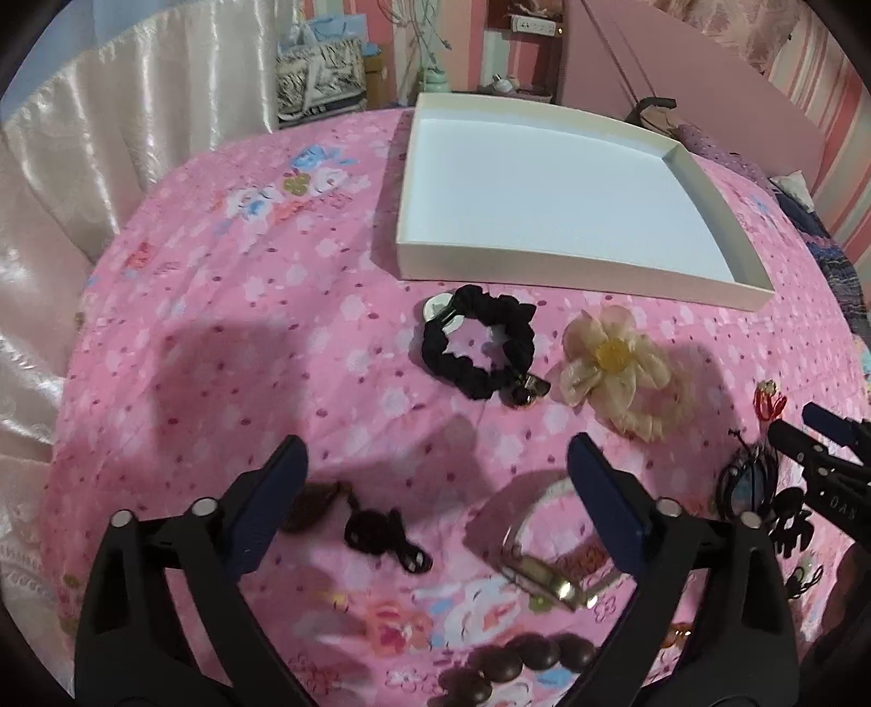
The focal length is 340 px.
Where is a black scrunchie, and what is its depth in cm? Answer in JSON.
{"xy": [470, 300], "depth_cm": 18.8}
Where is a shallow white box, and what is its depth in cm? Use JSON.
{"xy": [518, 192], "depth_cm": 25.1}
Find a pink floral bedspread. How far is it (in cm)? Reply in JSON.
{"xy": [249, 312], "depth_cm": 18.9}
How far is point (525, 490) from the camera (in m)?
0.153
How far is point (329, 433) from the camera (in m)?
0.163
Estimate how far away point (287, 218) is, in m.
0.225
